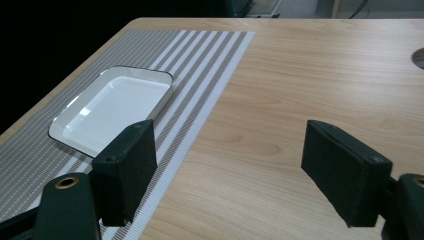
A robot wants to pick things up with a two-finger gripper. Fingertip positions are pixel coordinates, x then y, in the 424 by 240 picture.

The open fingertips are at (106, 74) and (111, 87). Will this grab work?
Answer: Yes

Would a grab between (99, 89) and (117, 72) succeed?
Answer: No

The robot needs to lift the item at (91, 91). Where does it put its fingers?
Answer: [[123, 82], [143, 66]]

